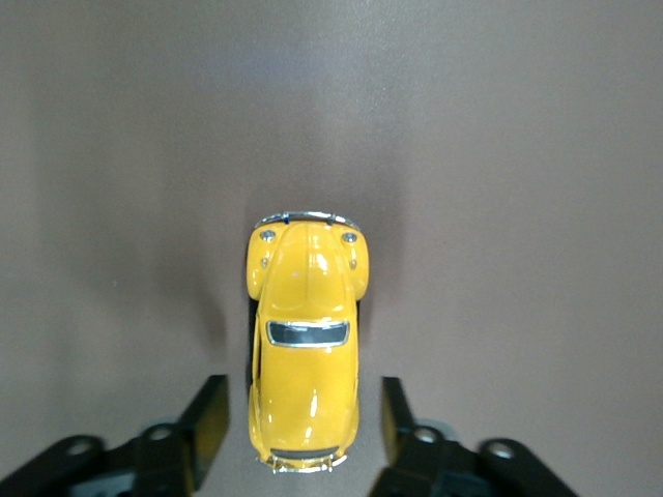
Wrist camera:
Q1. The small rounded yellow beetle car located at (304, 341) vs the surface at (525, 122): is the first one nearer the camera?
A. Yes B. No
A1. A

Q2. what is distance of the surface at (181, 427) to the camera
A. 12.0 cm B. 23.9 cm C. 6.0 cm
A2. A

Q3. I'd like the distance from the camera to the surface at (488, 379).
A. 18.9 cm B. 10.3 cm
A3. A

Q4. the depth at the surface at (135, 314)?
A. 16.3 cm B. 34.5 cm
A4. A

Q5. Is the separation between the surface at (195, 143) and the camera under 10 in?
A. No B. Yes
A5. B

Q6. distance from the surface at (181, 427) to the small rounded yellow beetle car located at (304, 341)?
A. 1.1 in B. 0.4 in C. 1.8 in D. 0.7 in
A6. C

